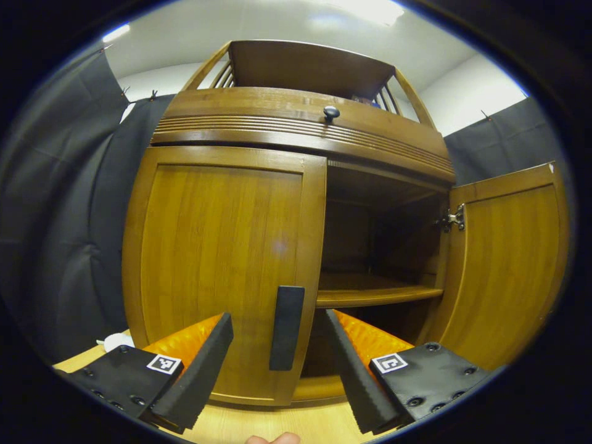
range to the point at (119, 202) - 63.8 cm
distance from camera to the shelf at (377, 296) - 27.9 cm
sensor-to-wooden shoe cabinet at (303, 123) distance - 26.6 cm
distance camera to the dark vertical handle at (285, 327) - 19.7 cm
